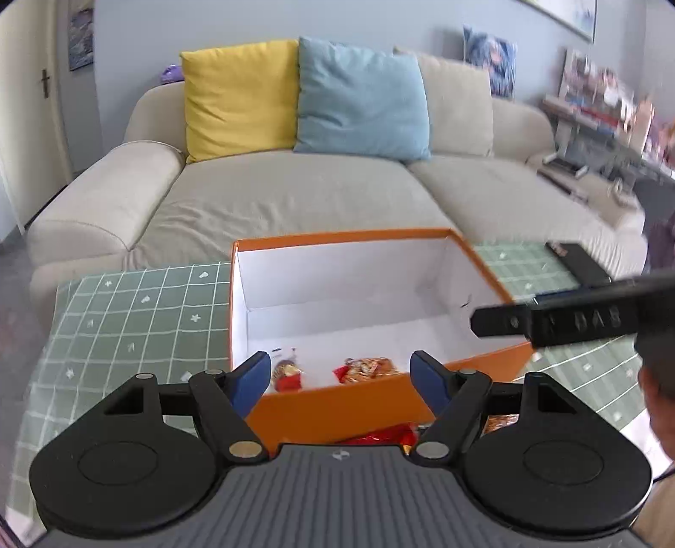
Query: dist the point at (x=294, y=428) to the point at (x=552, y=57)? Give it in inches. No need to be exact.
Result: 79
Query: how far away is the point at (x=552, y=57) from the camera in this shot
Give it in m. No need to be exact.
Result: 1.13
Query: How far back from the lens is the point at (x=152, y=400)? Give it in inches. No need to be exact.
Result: 3
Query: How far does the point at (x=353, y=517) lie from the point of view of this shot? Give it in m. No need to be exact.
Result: 0.04
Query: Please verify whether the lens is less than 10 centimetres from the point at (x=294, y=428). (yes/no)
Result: no
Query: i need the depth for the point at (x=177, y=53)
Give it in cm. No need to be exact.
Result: 93
